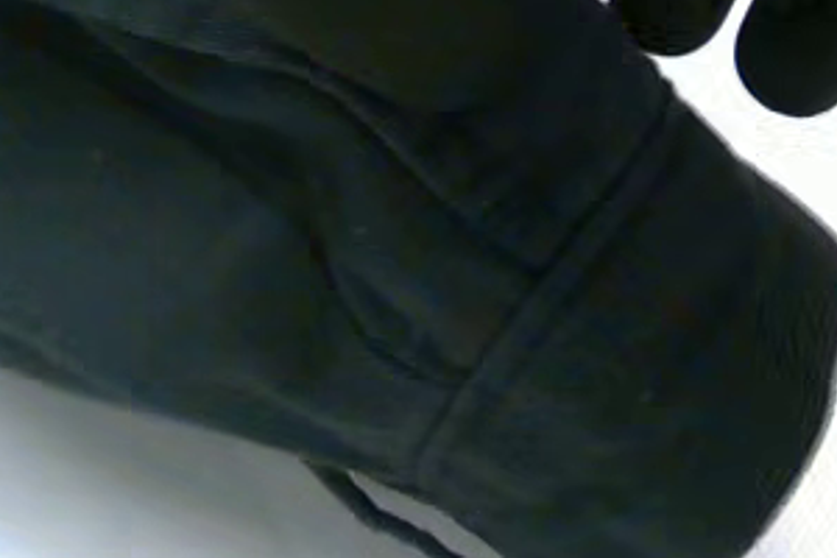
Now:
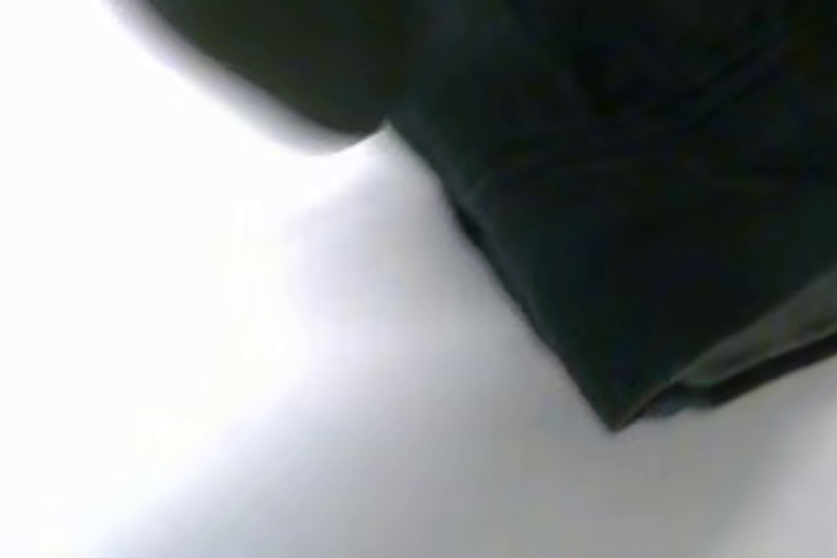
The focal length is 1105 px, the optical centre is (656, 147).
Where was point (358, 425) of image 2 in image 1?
out of view
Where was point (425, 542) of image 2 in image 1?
out of view
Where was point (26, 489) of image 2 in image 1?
out of view
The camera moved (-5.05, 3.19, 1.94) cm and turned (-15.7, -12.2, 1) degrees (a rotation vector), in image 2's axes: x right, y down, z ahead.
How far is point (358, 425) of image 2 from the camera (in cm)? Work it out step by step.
In image 1: out of view, so can't triangulate
Depth by eye ≈ 16.2 cm
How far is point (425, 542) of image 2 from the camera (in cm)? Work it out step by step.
In image 1: out of view, so can't triangulate
Depth by eye ≈ 15.5 cm
